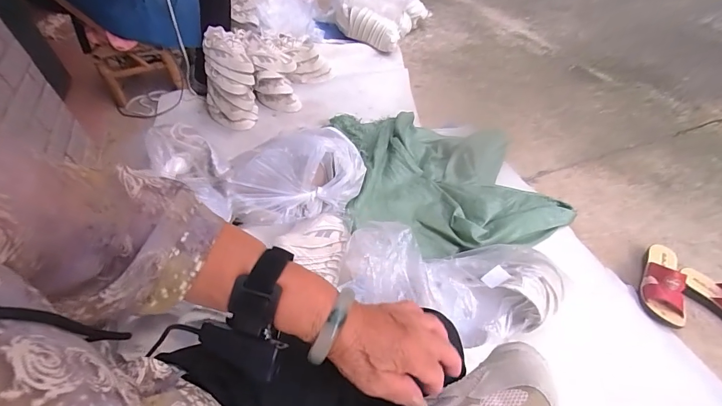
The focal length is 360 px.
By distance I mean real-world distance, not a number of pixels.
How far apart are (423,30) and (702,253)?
5.404ft

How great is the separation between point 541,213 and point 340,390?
88.1cm

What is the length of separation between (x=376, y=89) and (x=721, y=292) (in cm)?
124.1

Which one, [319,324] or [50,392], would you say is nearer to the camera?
[50,392]

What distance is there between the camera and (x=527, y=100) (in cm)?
152.4

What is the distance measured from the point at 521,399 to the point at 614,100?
5.578 ft

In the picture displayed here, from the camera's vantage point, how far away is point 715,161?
129.6cm

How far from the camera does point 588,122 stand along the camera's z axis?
1.44m

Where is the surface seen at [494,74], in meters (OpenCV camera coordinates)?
(0.627, -0.600, 1.699)

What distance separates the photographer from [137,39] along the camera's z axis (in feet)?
4.42

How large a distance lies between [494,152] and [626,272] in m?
0.51

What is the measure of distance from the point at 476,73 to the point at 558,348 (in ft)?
4.33

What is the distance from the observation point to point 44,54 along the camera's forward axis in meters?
1.50

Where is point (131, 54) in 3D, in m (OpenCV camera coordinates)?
(-0.886, -0.573, 1.403)

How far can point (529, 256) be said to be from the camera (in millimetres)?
793

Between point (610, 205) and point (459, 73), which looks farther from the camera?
point (459, 73)

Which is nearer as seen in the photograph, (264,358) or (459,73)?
(264,358)

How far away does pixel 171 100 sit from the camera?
147.1 centimetres

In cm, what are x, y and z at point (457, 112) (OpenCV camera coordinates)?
(38.2, -35.9, 144.5)

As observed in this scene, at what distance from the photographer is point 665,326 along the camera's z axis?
836 millimetres

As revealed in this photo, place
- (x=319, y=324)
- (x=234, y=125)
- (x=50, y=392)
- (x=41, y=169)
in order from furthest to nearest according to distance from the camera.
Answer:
(x=234, y=125)
(x=319, y=324)
(x=41, y=169)
(x=50, y=392)

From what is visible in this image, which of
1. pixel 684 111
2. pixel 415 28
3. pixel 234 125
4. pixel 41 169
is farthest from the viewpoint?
pixel 415 28

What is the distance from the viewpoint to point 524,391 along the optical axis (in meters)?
0.33
